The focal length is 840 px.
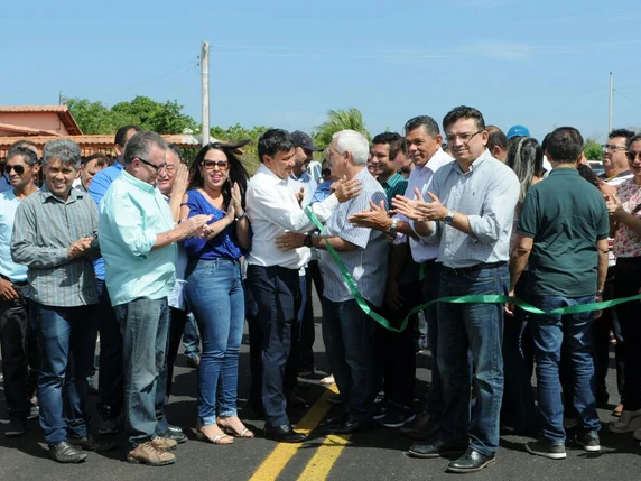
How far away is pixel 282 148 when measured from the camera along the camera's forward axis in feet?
19.7

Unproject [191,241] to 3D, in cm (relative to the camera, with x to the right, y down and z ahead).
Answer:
(-90, 1, 587)

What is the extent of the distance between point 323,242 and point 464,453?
68.0 inches

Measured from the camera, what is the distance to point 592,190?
18.0 feet

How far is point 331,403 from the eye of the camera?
7.16 m

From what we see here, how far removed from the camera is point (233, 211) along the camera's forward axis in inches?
234

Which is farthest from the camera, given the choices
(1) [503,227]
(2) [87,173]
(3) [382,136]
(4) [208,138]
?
(4) [208,138]

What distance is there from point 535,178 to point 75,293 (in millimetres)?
3328

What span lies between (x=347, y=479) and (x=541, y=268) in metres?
1.86

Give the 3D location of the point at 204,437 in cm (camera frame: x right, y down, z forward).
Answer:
(-83, 141, 599)

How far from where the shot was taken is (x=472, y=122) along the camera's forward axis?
5333mm

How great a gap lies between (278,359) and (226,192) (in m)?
1.28

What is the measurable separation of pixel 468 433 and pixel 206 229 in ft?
7.23

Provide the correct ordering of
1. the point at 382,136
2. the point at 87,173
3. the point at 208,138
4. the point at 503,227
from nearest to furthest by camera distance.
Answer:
the point at 503,227, the point at 382,136, the point at 87,173, the point at 208,138

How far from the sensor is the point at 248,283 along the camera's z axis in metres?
6.20

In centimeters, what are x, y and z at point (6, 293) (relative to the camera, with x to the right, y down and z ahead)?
(-233, 39, 624)

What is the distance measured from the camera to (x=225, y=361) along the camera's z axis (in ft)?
19.8

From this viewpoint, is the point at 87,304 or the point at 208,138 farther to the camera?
the point at 208,138

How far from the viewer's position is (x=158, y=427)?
584cm

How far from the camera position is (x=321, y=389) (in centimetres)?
766

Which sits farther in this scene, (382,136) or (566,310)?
(382,136)

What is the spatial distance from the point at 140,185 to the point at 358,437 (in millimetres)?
2357
